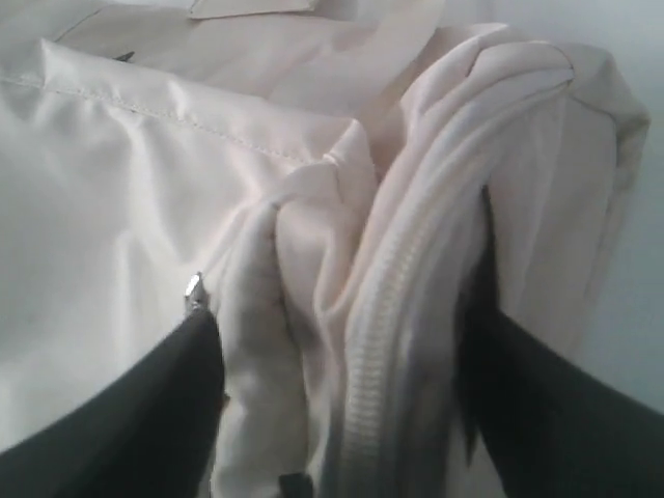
> If you measured from the camera, would pixel 593,433 or pixel 653,271 be closer?
Pixel 593,433.
> Out of pixel 544,445 and pixel 185,417, which is closer in?
Pixel 544,445 is closer.
> Give me the range from the camera to pixel 550,414.
That's 7.8 centimeters.
> For pixel 178,408 and pixel 584,469, which is farther from the camera?
My answer is pixel 178,408.
